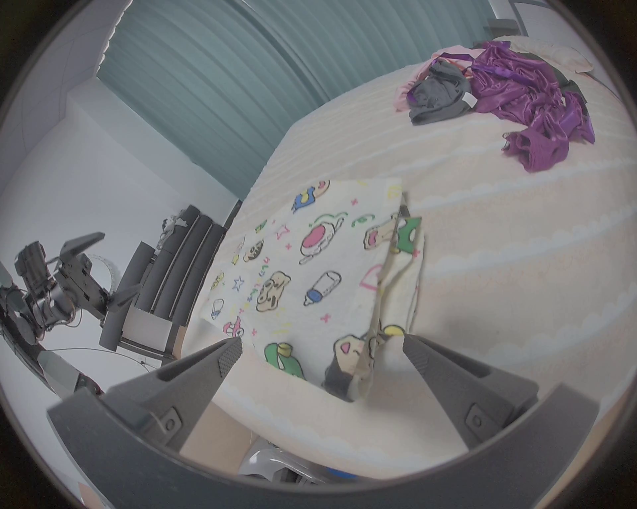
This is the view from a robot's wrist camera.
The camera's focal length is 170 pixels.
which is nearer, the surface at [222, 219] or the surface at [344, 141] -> surface at [344, 141]
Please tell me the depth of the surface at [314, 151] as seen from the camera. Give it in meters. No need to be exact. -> 0.4
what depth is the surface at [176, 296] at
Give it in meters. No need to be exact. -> 1.3
